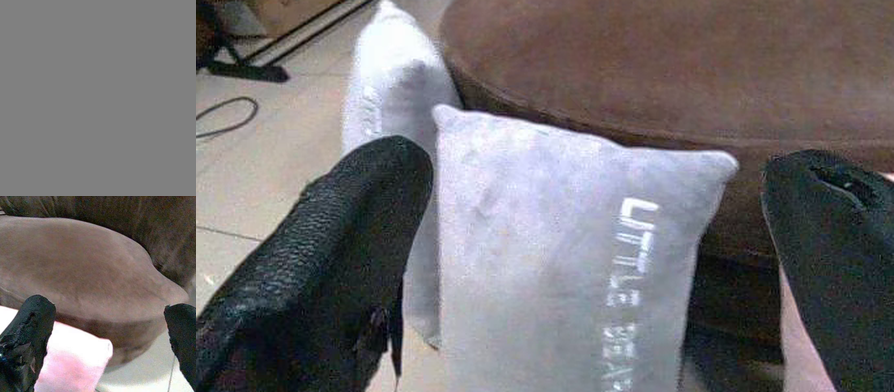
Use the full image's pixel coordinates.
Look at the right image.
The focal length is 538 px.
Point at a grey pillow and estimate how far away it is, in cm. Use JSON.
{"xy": [575, 272], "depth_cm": 39.3}
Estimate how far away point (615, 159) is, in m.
0.401
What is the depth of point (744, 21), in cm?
44.9
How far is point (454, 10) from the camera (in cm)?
67.6
